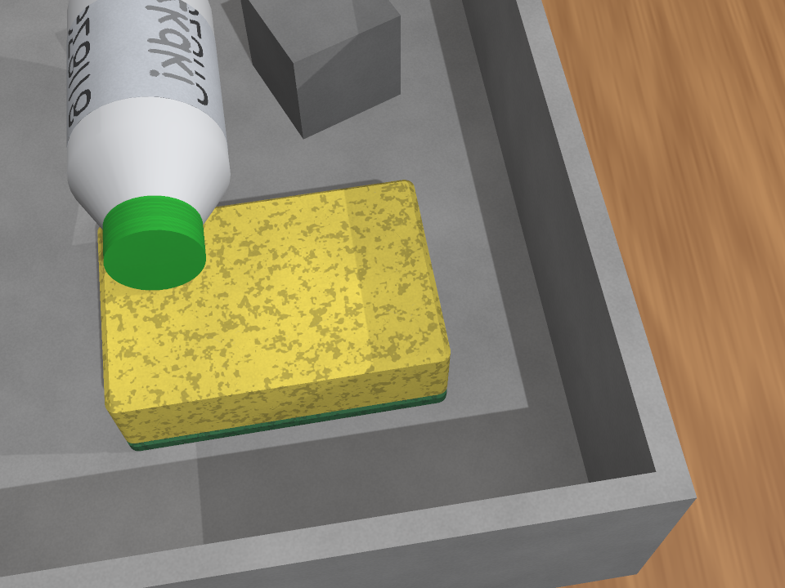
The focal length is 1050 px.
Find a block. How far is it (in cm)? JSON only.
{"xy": [325, 56], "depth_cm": 37.0}
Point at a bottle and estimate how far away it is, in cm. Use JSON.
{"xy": [145, 133], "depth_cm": 31.1}
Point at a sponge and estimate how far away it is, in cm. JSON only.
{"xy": [280, 322], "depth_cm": 32.4}
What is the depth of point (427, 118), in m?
0.41
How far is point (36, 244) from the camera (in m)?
0.38
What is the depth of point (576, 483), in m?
0.33
